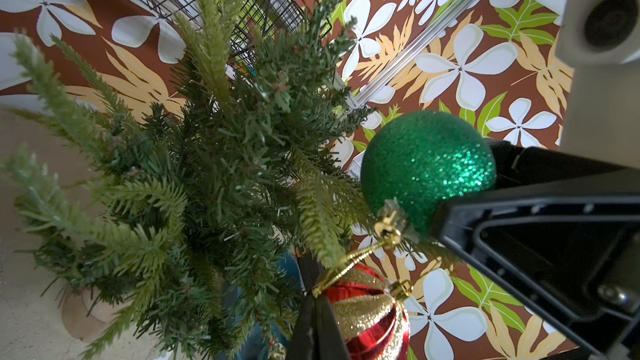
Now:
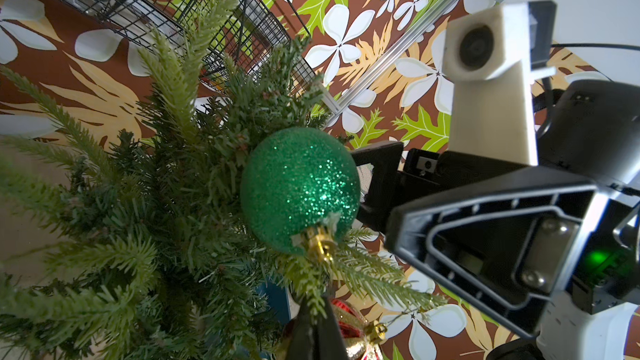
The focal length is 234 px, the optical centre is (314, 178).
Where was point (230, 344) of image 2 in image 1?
[254, 296]
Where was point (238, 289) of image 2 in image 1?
[262, 248]
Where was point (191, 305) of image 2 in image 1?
[213, 269]
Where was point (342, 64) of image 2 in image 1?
[361, 59]
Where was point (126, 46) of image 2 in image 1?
[157, 33]
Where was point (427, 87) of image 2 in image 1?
[448, 83]
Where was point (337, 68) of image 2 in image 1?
[356, 62]
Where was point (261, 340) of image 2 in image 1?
[282, 305]
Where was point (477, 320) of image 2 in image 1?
[499, 325]
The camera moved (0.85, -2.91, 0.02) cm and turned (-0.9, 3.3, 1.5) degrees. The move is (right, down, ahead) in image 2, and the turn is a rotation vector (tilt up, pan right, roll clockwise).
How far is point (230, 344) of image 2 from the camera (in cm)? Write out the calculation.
Match in image 1: (254, 296)
Lens distortion: small, but non-square pixels can throw off triangulation
Estimated depth ≈ 14.7 cm
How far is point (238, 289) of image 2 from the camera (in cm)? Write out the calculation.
Match in image 1: (262, 248)
Lens distortion: small, but non-square pixels can throw off triangulation
Estimated depth ≈ 17.4 cm
